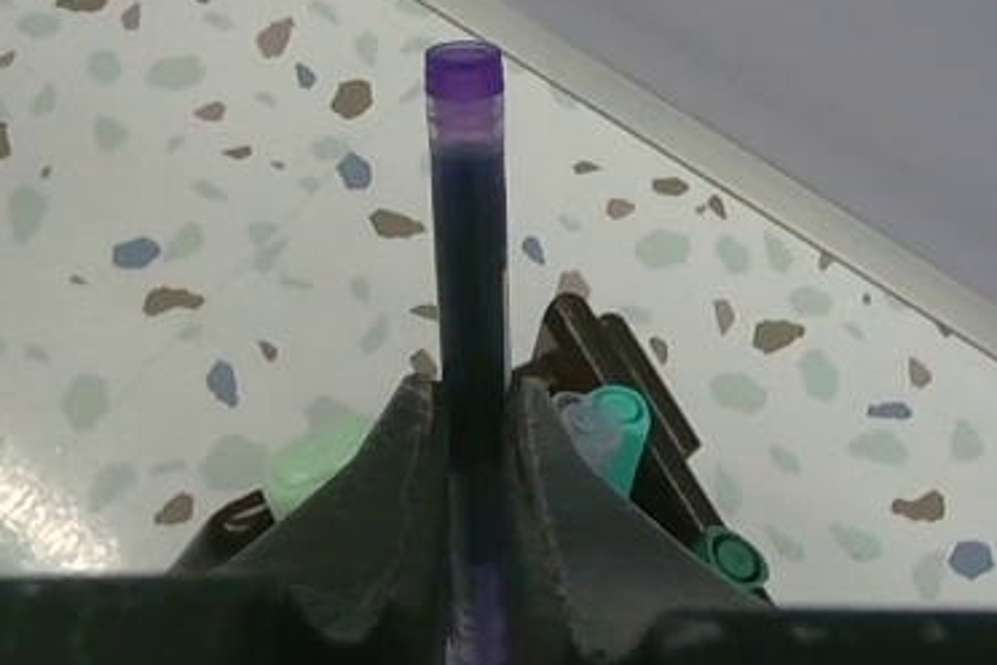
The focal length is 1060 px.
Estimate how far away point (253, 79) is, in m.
0.40
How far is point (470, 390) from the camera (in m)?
0.13
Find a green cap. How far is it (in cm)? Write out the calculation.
Location: (727, 542)
Endpoints: (705, 533), (763, 581)
Span in the image = sqrt((763 - 705)**2 + (581 - 533)**2) = 75 px
True span ~ 1.2 cm
Distance = focal length * true span / span in the image = 1060 * 1.2 / 75 = 17.0 cm
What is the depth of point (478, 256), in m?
0.12
